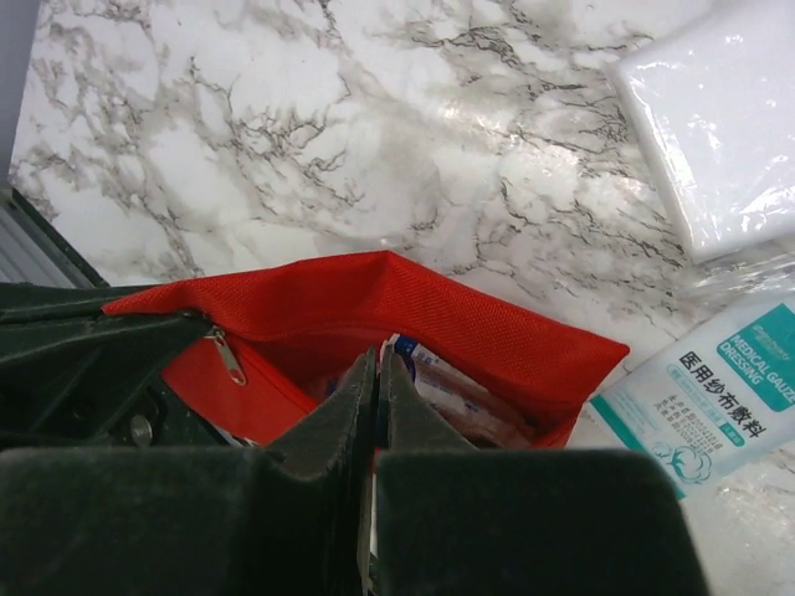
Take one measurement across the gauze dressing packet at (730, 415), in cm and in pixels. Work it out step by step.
Real size ≈ 5.9 cm
Edges: (683, 338), (756, 457)
Size in pixels = √((756 - 683)² + (457 - 338)²) = 140 px
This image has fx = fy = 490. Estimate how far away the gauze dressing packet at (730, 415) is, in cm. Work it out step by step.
Distance = focal length · real size / size in pixels = 490 · 5.9 / 140 = 20.6 cm
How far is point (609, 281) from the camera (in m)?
0.237
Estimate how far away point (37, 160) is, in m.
0.504
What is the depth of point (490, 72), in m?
0.259
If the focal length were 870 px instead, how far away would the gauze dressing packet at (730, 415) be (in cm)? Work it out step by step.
Distance = focal length · real size / size in pixels = 870 · 5.9 / 140 = 36.7 cm
